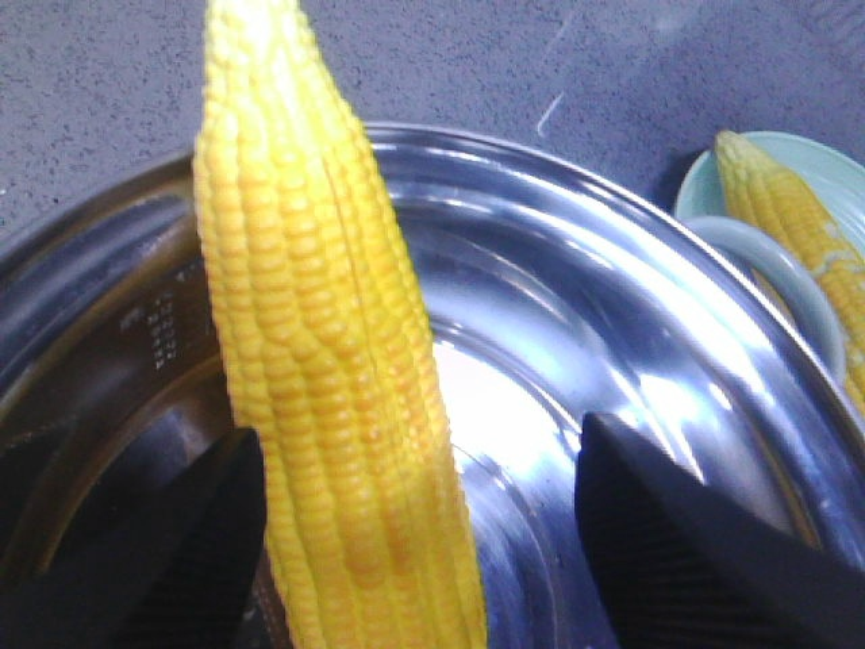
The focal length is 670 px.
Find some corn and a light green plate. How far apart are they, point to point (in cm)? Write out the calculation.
Corn: pixel (319, 314), depth ≈ 12.7 cm
Light green plate: pixel (830, 172), depth ≈ 40.3 cm
Offset in the image plane ≈ 27.8 cm
Depth offset = 40.3 − 12.7 = 27.6 cm
Total distance = √(offset in the image plane² + depth offset²) = √(27.8² + 27.6²) = 39.2 cm
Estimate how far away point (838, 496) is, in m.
0.176
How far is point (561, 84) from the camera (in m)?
0.403
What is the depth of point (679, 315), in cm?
19.3
